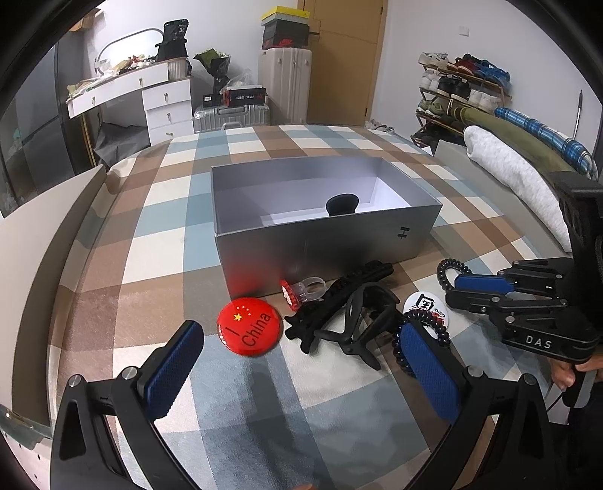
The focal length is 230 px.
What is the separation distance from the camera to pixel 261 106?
1179 mm

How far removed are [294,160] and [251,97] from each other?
1.304 meters

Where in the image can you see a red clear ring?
[302, 292]

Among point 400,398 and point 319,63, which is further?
point 319,63

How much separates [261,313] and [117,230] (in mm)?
208

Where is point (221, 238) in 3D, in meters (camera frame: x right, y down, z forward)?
(-0.044, -0.011, 0.121)

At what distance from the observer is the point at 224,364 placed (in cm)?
13.2

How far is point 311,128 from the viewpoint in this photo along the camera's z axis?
0.507 meters

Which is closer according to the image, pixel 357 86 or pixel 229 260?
pixel 229 260

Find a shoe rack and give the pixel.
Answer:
(473, 80)

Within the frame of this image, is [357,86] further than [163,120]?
Yes

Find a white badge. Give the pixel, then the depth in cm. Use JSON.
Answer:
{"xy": [424, 303], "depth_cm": 16.6}

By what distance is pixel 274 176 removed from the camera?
0.207 m

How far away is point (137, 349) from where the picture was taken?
125 mm

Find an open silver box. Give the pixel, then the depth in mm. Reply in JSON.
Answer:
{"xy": [324, 241], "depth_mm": 151}

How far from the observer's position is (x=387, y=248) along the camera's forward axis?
184 mm

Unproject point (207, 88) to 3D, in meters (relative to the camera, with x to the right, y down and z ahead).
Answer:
(-0.772, -1.393, 1.414)

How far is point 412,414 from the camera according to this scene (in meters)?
0.113

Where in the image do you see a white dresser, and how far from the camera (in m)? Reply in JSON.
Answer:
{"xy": [151, 98], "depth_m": 1.011}

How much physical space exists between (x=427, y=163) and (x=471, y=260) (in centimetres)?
32.0

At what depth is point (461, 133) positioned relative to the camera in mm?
1062

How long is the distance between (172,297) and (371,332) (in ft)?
0.480
